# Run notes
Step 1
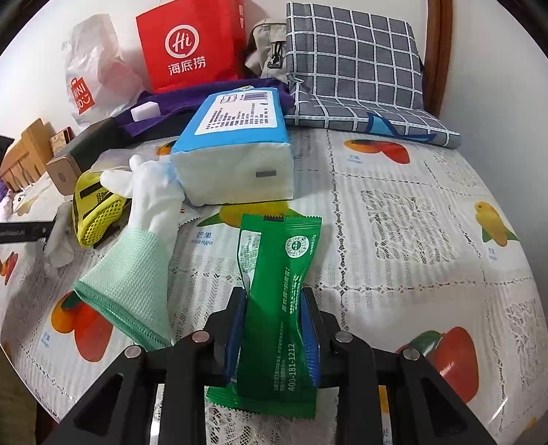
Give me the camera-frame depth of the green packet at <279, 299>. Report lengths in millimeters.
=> It's roughly 109 mm from the lens.
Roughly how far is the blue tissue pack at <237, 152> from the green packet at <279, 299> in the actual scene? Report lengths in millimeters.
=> Roughly 101 mm in a straight line.
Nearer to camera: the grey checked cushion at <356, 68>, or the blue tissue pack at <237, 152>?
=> That would be the blue tissue pack.
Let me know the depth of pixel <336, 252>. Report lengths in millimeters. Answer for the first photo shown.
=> Roughly 147 mm from the viewpoint.
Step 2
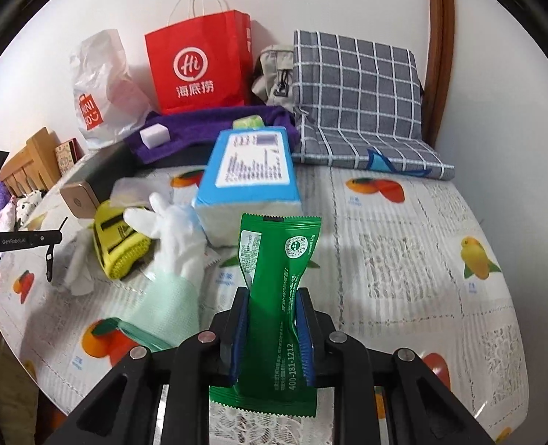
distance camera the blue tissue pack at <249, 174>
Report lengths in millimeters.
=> Roughly 200 mm.
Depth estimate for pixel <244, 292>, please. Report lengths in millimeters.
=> Pixel <244, 292> sits about 106 mm away.
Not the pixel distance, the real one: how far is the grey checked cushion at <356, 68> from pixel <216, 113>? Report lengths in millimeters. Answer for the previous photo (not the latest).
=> My estimate is 306 mm.
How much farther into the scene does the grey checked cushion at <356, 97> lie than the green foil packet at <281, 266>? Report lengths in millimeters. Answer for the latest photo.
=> Close to 246 mm.
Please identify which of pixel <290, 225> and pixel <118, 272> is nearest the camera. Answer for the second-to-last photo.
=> Pixel <118, 272> is nearer.
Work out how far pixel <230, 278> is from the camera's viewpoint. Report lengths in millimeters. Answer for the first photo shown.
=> I'd say 137 mm.
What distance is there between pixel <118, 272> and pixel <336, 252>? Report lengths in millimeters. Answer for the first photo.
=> Estimated: 137 mm.
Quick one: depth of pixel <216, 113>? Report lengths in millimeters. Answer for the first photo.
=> 188 mm.
